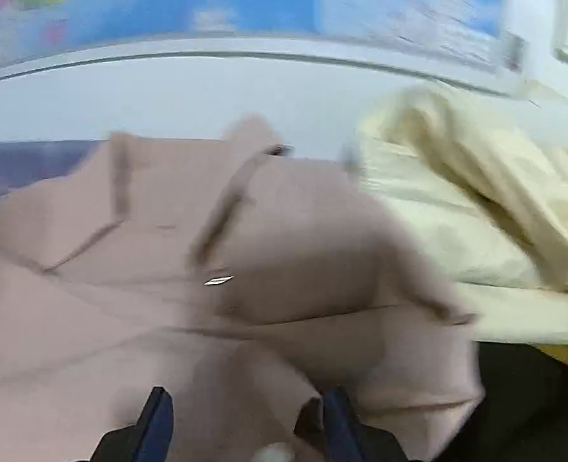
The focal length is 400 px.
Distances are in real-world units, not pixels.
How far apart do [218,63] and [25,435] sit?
0.318 metres

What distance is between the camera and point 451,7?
239mm

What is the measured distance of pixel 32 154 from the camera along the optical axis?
0.451m

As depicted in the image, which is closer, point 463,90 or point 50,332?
point 50,332

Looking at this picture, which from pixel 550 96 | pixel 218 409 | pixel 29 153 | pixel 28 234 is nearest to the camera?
pixel 218 409

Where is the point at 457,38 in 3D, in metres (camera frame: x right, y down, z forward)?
(0.129, -0.147, 0.251)

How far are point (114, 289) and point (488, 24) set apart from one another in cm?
33.7

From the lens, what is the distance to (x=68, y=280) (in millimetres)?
270

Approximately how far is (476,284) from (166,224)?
0.250 metres

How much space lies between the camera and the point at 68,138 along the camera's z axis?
1.409 ft

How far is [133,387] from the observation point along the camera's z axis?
196 mm

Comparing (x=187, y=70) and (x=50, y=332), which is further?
(x=187, y=70)

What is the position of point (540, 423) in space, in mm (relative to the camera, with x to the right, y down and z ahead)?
(151, 100, 172)

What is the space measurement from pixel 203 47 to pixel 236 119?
73mm

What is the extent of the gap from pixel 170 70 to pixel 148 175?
10.4cm

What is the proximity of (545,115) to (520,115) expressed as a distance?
0.022 meters

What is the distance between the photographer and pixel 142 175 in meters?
0.361

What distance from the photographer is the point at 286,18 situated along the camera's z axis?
0.287m

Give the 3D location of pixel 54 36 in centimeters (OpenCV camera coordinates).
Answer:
(-24.2, -23.1, 35.1)

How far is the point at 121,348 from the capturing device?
0.711 feet

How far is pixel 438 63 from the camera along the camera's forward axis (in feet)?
0.876

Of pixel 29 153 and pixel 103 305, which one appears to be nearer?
pixel 103 305

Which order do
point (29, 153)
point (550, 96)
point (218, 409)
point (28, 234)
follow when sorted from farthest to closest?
point (29, 153)
point (28, 234)
point (550, 96)
point (218, 409)
